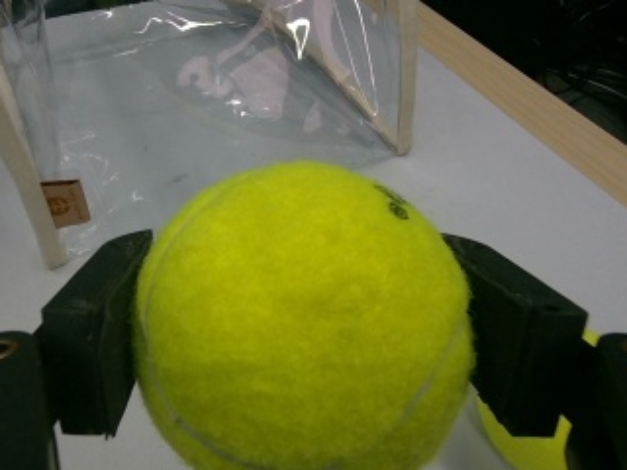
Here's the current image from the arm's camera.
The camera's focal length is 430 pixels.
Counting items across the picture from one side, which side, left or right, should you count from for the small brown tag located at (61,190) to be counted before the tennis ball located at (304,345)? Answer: Left.
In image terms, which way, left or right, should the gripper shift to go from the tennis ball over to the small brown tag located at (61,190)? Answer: Left.
